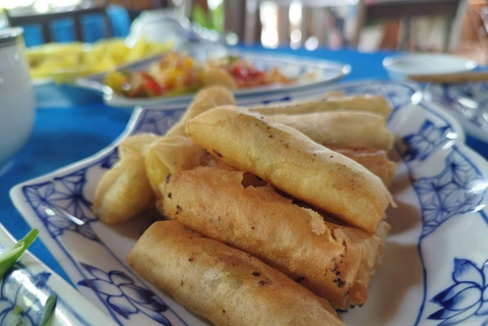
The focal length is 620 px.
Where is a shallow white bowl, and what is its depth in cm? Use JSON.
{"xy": [425, 64], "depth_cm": 65.1}
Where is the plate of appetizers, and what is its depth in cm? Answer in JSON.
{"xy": [216, 71], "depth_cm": 57.9}
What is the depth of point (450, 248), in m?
0.36
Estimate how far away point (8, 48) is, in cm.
43.6
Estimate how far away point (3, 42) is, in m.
0.43
